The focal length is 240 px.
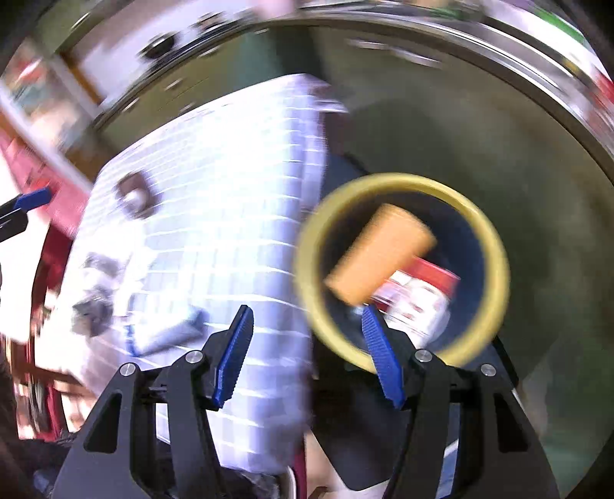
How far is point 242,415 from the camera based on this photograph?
0.157m

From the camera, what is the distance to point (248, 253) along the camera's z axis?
8.73 inches

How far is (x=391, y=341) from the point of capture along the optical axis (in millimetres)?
84

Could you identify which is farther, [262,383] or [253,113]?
[253,113]

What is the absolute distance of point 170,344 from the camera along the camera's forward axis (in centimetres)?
19.8

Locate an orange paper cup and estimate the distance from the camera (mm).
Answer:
(380,253), 287 mm

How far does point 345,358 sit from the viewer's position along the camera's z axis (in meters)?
0.201

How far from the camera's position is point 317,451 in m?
0.653

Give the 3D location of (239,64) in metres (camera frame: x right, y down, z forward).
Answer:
(-0.450, -1.298, 1.204)

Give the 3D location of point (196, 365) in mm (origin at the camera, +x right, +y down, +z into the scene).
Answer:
(-37, 38, 68)

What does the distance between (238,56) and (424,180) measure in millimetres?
1642

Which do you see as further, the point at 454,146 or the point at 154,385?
the point at 454,146

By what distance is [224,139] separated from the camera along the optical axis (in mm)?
327

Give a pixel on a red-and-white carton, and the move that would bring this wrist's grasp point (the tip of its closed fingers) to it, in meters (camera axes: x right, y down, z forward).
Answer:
(418, 299), offset (0.138, 0.021, 0.133)

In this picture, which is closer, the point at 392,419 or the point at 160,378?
the point at 160,378

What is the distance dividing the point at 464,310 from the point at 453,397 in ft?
0.689

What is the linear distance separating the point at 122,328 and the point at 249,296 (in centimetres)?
19.9

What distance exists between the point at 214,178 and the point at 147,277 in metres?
0.157

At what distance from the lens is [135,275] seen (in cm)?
25.7
